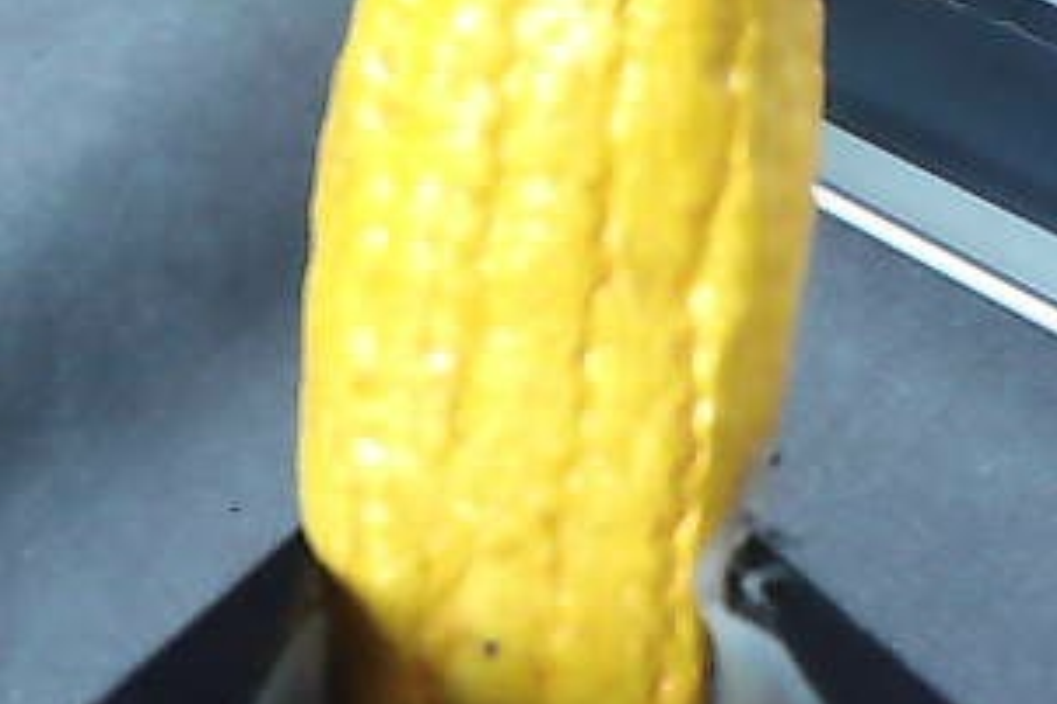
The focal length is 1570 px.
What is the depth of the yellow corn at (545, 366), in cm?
11.7
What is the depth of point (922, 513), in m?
0.44
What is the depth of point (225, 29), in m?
0.59
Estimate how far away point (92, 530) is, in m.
0.49
